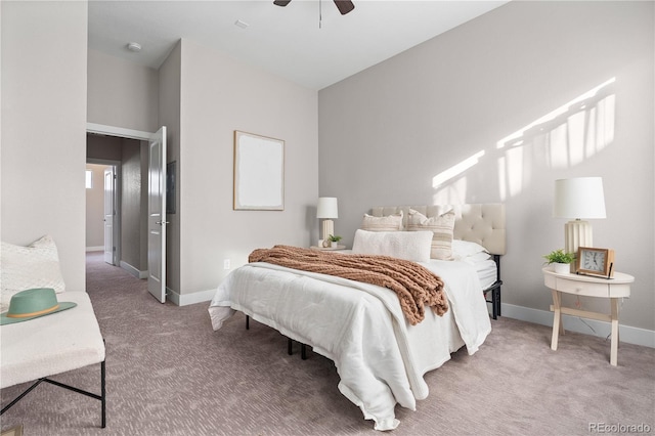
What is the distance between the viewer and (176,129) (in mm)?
3711

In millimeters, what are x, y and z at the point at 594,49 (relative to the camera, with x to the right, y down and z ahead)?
(2246, -1418, 2643)

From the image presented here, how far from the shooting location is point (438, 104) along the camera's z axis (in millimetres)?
3633

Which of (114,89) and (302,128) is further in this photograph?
(302,128)

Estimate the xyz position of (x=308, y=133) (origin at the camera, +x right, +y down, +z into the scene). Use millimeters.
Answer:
(-307, -1368, 5082)

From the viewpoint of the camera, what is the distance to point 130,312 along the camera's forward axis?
3.32 m

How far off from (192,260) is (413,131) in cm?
311

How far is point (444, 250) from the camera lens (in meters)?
2.78

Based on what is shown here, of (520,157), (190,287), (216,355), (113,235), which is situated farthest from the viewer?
(113,235)

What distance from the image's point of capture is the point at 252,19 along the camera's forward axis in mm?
3354

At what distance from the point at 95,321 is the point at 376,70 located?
4.15 metres

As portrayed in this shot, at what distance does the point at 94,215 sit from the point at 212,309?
8.34 m

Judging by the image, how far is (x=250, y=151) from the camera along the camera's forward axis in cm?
429

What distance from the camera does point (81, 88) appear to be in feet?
8.00

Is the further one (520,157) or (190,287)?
(190,287)

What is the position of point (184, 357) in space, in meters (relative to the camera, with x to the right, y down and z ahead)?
(-1.03, 1.01, 2.26)

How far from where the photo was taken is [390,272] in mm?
1953

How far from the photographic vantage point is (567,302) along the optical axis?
278 centimetres

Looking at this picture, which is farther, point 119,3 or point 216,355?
point 119,3

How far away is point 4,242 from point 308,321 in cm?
211

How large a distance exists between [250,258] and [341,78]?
126 inches

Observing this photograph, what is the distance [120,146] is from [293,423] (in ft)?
21.3

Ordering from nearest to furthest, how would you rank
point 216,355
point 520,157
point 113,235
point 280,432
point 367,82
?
point 280,432 < point 216,355 < point 520,157 < point 367,82 < point 113,235
